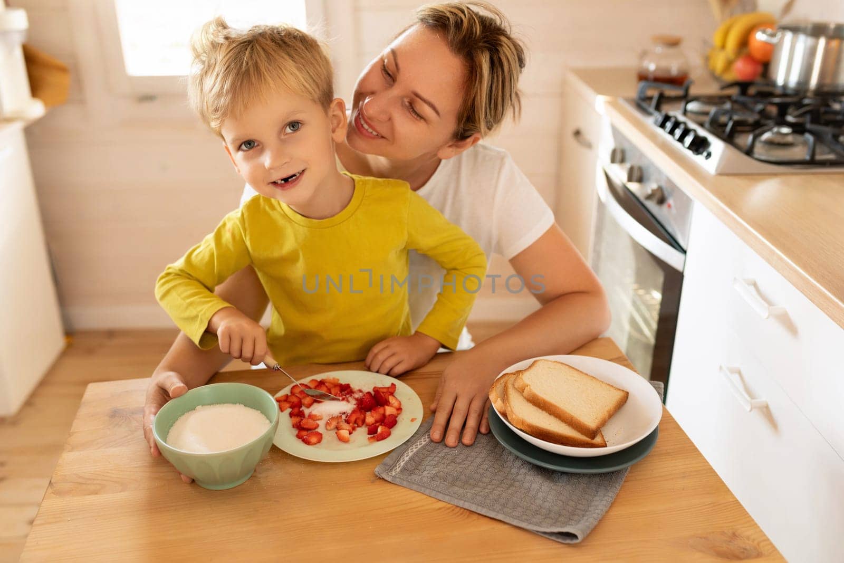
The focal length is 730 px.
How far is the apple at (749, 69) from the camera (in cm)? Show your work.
Edge pixels: (732, 68), (763, 68)
Real span ≈ 9.5 cm
Span in the image = 763 − 732 = 31 px
Depth = focal length × real span / span in the image = 730 × 9.5 / 31 = 223.7 cm
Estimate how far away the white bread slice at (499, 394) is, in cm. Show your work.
Edge pixels: (505, 373), (501, 415)
Real span ≈ 5.6 cm
Span in the image = √((505 − 501)² + (415 − 373)²) = 42 px
Depth = focal length × real span / span in the image = 730 × 5.6 / 42 = 97.3 cm
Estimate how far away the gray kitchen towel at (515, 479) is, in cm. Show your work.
Edge pixels: (384, 457), (606, 513)
Real span ≈ 27.2 cm
Span in the image = √((606 − 384)² + (513 − 457)²) = 229 px
Depth = focal length × real span / span in the image = 730 × 27.2 / 229 = 86.7 cm
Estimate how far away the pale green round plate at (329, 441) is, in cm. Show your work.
Edge pixels: (279, 417), (423, 417)
Real span ≈ 18.7 cm
Span in the image = 423 − 279 = 144 px
Depth = focal length × real span / span in the image = 730 × 18.7 / 144 = 94.8 cm
